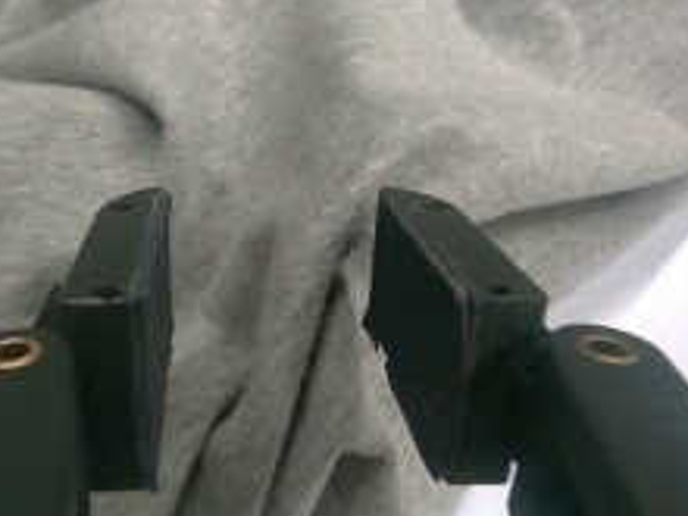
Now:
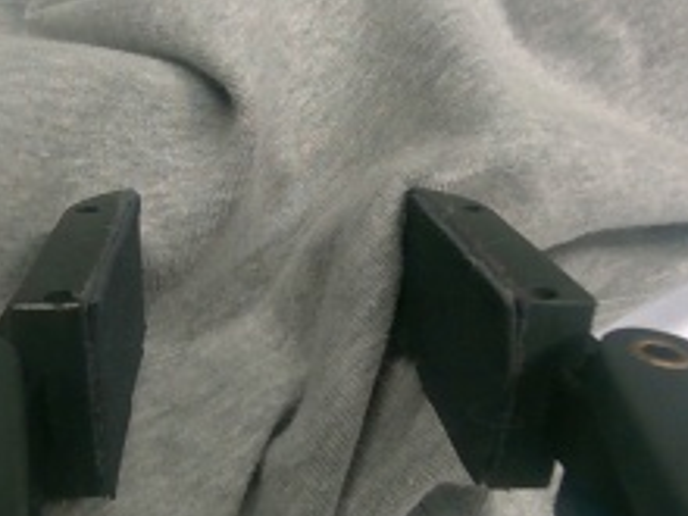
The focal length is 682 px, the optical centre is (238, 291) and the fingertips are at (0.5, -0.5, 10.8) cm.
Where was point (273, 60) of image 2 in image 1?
[203, 80]
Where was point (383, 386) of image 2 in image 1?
[310, 382]
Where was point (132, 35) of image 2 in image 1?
[69, 69]
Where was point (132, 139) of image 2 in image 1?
[72, 164]
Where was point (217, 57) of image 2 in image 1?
[141, 82]
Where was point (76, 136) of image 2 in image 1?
[17, 165]
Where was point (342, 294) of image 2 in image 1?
[274, 294]
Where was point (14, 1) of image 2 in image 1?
out of view
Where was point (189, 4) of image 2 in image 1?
[115, 37]
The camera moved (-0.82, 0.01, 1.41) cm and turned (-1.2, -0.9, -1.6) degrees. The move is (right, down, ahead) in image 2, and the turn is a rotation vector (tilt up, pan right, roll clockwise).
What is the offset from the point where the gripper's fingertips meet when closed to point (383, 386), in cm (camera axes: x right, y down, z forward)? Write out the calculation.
Same point in image 1: (310, 382)
Lens distortion: small
With the camera's turn undone = (310, 382) rotated by (1.2, 0.9, 1.6) degrees = (318, 370)
Disparity in x = 318 - 383 = -65 px
Pixels from centre = 318 - 238 = 80 px
Depth = (focal length * move right - pixels from centre * move ahead) / disparity = (682 * (-0.82) - 80 * 1.41) / (-65) = (-559.24 - 112.8) / (-65) = -672.04 / (-65) = 10.3 cm
Right of the camera = (x - centre x) * depth / focal length = (383 - 238) * 10.3 / 682 = 2.2 cm
Down from the camera = (y - centre y) * depth / focal length = (386 - 291) * 10.3 / 682 = 1.4 cm
Offset = (right, down, depth) - fingertips = (2.2, 1.4, 10.3) - (0.5, -0.5, 10.8) = (1.7, 1.9, -0.5) cm
Between the fingers? maybe
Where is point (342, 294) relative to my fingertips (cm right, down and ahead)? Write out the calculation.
Same point in image 1: (274, 294)
Lens distortion: small
With the camera's turn undone = (274, 294) rotated by (1.2, 0.9, 1.6) degrees = (285, 281)
Disparity in x = 285 - 342 = -57 px
Pixels from centre = 285 - 238 = 47 px
Depth = (focal length * move right - pixels from centre * move ahead) / disparity = (682 * (-0.82) - 47 * 1.41) / (-57) = (-559.24 - 66.27) / (-57) = -625.51 / (-57) = 11.0 cm
Right of the camera = (x - centre x) * depth / focal length = (342 - 238) * 11.0 / 682 = 1.7 cm
Down from the camera = (y - centre y) * depth / focal length = (294 - 291) * 11.0 / 682 = 0.0 cm
Offset = (right, down, depth) - fingertips = (1.7, 0.0, 11.0) - (0.5, -0.5, 10.8) = (1.2, 0.5, 0.2) cm
Between the fingers? yes
